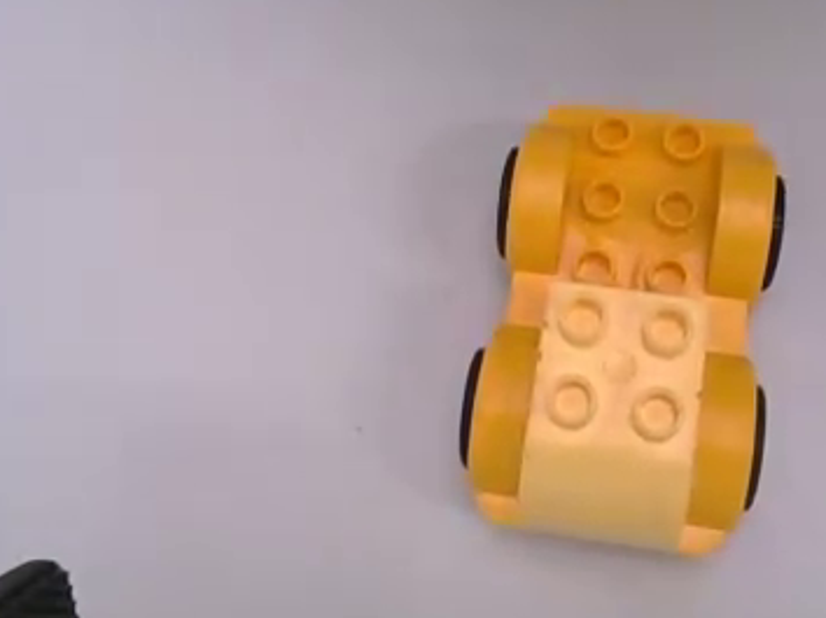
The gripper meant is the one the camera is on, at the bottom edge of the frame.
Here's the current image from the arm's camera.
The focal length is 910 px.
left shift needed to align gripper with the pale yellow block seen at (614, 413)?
no
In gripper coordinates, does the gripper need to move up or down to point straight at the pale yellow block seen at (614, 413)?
down
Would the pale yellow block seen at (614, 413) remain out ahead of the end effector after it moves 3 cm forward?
yes
